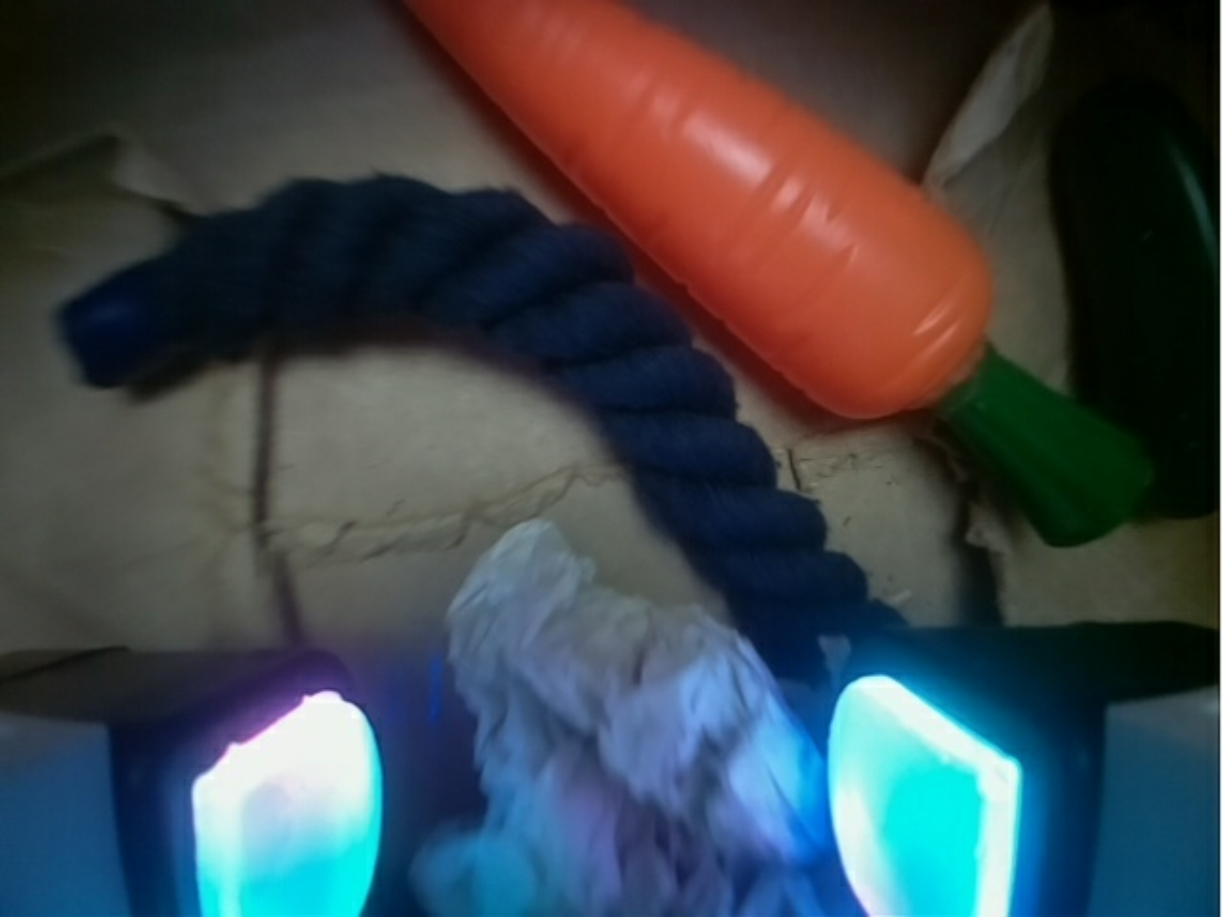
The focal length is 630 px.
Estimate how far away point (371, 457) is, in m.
0.089
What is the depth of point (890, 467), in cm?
9.9
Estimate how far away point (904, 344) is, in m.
0.075
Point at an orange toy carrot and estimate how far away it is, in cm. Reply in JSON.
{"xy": [791, 234], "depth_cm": 7.4}
